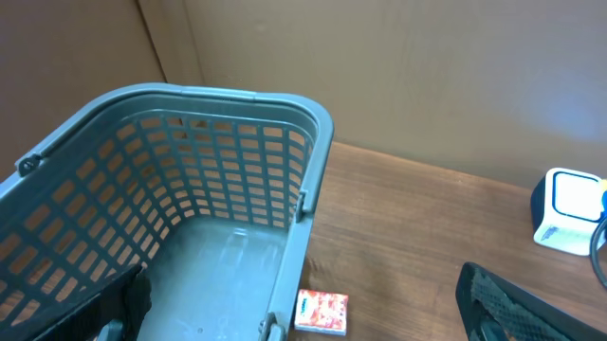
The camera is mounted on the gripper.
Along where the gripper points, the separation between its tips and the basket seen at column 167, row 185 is 0.356 m.
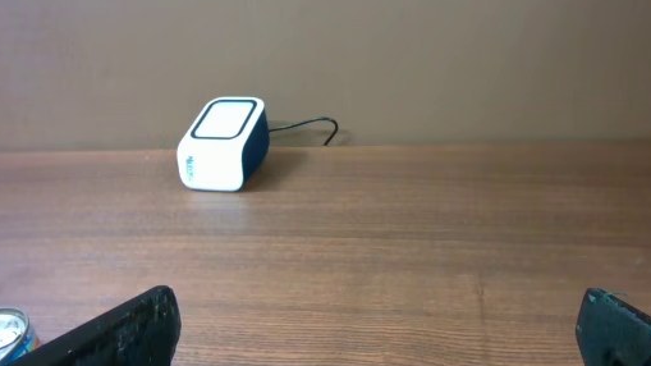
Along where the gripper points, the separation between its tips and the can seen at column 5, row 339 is 0.136 m.
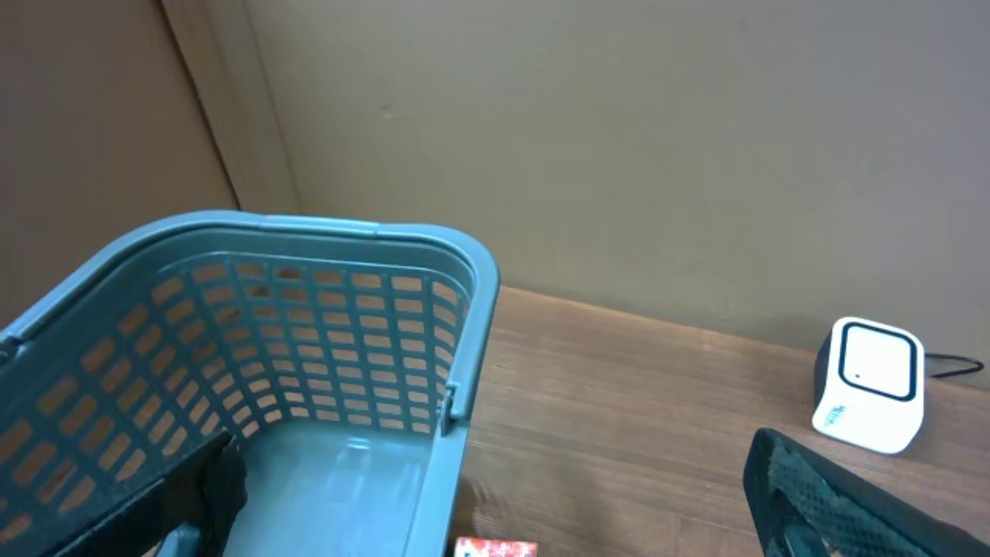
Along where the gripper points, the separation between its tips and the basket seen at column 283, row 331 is 0.324 m.
